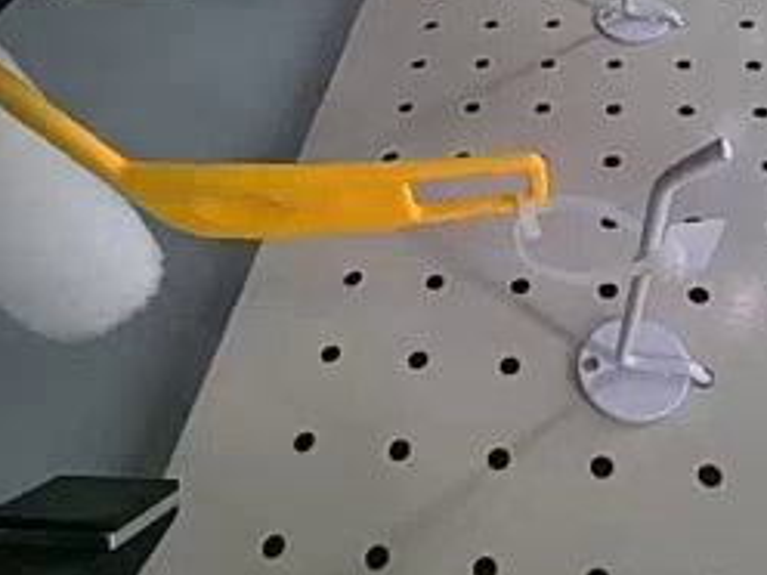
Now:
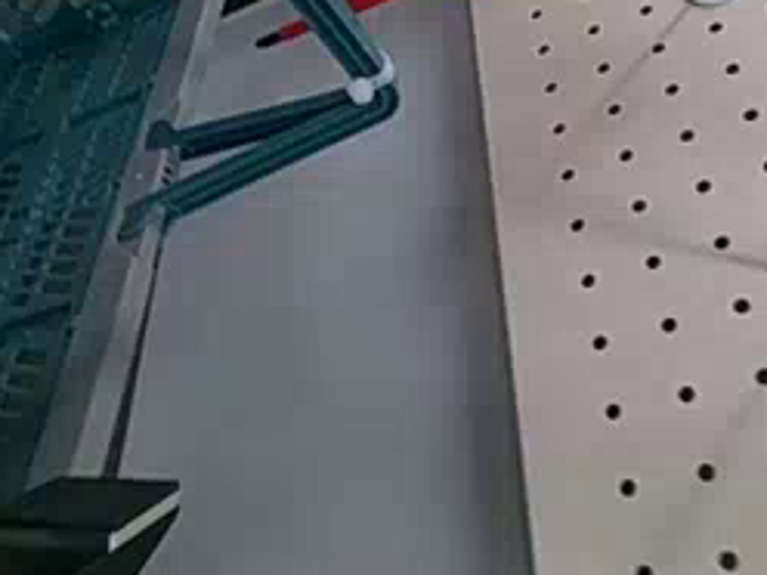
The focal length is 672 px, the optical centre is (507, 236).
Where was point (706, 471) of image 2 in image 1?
[378, 555]
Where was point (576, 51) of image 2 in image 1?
[464, 38]
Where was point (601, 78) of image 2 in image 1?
[475, 73]
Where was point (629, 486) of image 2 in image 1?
[276, 545]
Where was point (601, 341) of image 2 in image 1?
[332, 353]
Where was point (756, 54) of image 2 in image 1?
[644, 103]
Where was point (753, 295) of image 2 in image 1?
[527, 357]
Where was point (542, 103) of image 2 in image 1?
[401, 76]
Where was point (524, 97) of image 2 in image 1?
[385, 64]
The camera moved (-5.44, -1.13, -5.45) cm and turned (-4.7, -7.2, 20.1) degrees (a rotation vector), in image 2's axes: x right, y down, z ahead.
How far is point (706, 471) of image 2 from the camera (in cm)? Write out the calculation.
In image 1: (378, 555)
Lens distortion: small
With the camera's turn undone = (378, 555) rotated by (4.7, 7.2, -20.1) degrees = (568, 498)
Disparity in x = 568 - 706 = -138 px
Pixels from centre = 568 - 507 = 61 px
Depth = (focal length * move right - pixels from centre * move ahead) / disparity = (672 * (-5.44) - 61 * (-5.45)) / (-138) = (-3655.68 - (-332.45)) / (-138) = -3323.23 / (-138) = 24.1 cm
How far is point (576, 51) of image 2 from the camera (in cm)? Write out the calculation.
In image 1: (464, 38)
Lens distortion: small
With the camera's turn undone = (464, 38) rotated by (4.7, 7.2, -20.1) degrees = (470, -8)
Disparity in x = 470 - 576 = -106 px
Pixels from centre = 470 - 507 = -37 px
Depth = (focal length * move right - pixels from centre * move ahead) / disparity = (672 * (-5.44) - (-37) * (-5.45)) / (-106) = (-3655.68 - 201.65) / (-106) = -3857.33 / (-106) = 36.4 cm
